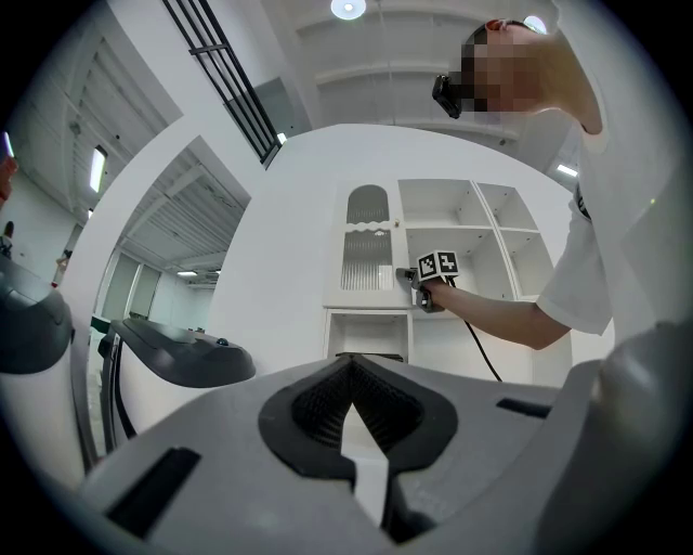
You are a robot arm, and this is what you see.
Prompt: Find the real distance, not the image one, between the door @ (365, 245) and the spot at (354, 249). Measure in centimeters. Reply in plain English.
Response: The distance from the door @ (365, 245) to the spot at (354, 249) is 4.4 cm.

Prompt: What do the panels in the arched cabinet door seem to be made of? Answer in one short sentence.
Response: They seem to be made of ribbed, see-through glass or plastic.

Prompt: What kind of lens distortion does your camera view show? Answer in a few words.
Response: Strong fisheye distortion

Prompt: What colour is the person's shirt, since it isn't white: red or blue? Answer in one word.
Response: White

Prompt: depth from camera for the door @ (365, 245)
Measure in centimeters. Reply in plain English.
Response: The camera's distance to the door @ (365, 245) comes out to 61.4 cm.

